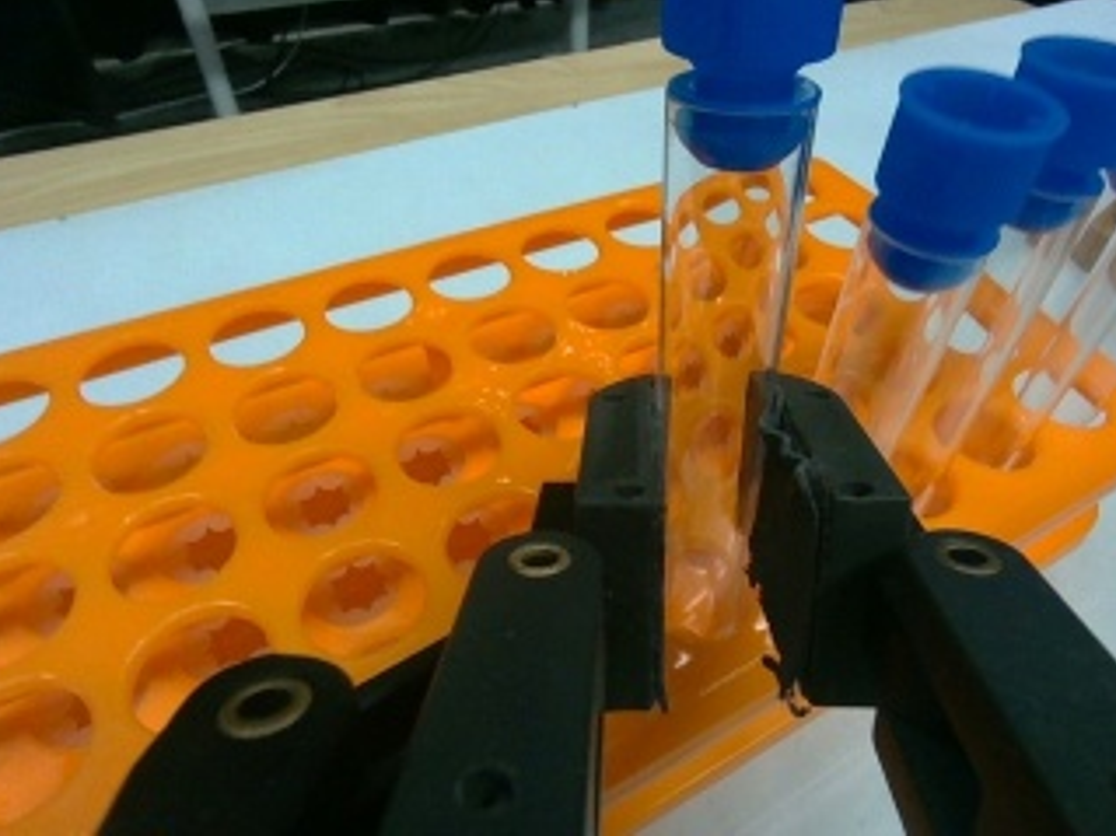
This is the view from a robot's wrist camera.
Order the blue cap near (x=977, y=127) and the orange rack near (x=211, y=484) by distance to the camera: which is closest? blue cap
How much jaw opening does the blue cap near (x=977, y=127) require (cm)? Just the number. 1.5
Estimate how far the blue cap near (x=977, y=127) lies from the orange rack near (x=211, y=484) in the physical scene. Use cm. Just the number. 12.2
